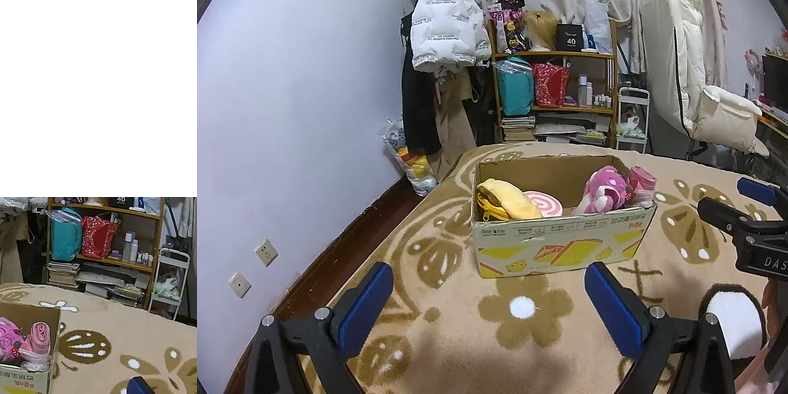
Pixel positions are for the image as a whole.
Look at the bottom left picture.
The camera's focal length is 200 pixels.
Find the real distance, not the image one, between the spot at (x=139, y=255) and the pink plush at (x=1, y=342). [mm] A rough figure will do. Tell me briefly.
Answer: They're about 1174 mm apart.
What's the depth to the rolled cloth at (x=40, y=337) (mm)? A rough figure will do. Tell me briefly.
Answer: Around 209 mm.
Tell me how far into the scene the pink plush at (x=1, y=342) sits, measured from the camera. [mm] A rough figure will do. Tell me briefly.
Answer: I'd estimate 209 mm.
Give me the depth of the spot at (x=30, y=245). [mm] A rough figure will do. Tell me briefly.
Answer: The camera is 1277 mm from the spot at (x=30, y=245).
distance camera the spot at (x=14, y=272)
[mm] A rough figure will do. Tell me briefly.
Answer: The depth is 1218 mm.
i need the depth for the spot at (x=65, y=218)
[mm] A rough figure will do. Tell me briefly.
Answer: Its depth is about 1123 mm.
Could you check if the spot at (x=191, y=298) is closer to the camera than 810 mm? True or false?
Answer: false
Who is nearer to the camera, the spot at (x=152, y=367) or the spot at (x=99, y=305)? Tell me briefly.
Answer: Closer: the spot at (x=152, y=367)
